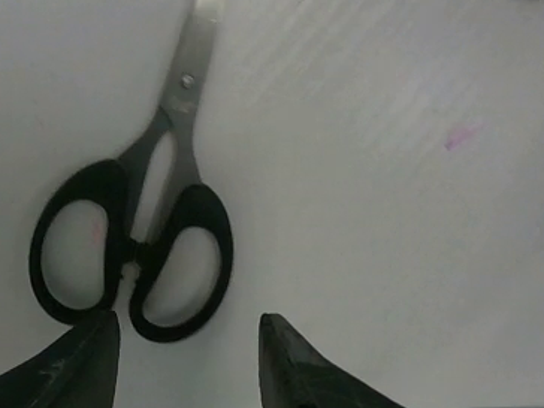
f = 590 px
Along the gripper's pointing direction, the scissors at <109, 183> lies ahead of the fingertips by 0.037 m.
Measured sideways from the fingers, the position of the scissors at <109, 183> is 0.021 m to the left.
